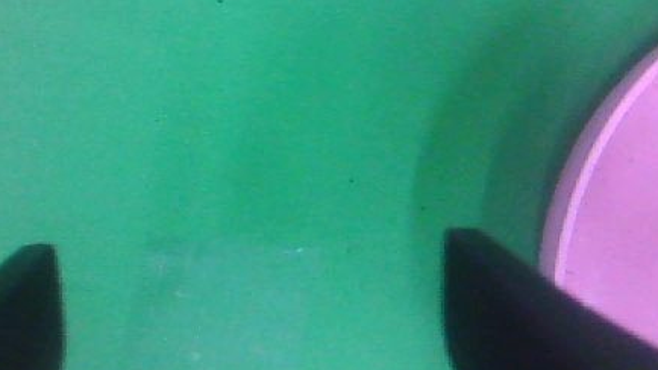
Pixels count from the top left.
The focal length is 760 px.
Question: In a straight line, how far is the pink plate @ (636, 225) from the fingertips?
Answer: 7.2 in.

